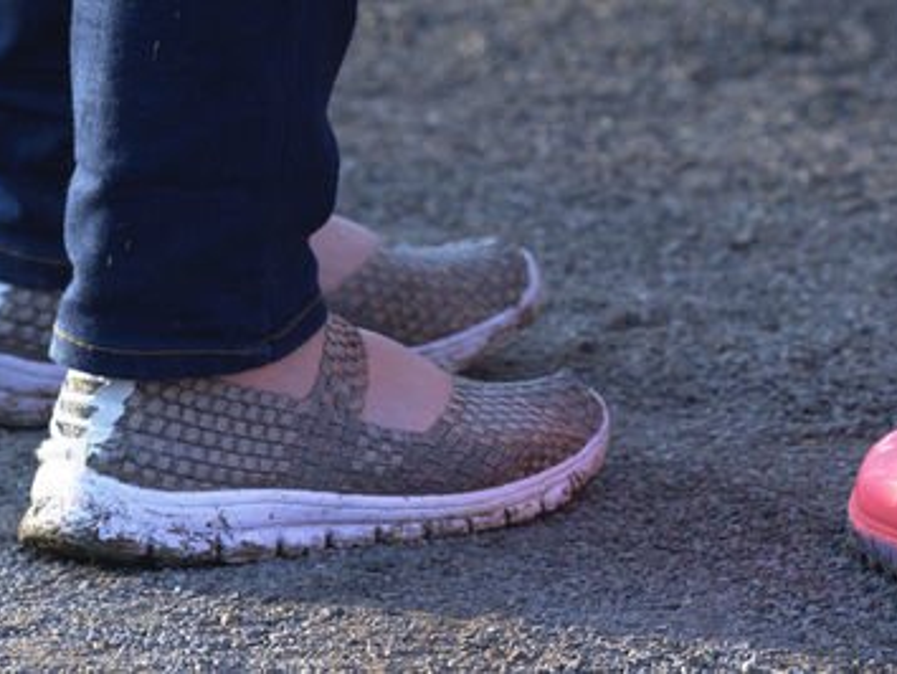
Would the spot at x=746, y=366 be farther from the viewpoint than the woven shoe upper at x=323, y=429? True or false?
true
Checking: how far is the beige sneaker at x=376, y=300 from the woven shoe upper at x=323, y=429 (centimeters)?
19.9 centimeters
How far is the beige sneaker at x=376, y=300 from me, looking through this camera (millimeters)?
1520 millimeters
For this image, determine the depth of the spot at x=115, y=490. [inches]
51.2 inches
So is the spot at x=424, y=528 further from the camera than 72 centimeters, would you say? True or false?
true
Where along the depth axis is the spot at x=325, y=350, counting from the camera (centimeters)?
132.9 centimeters
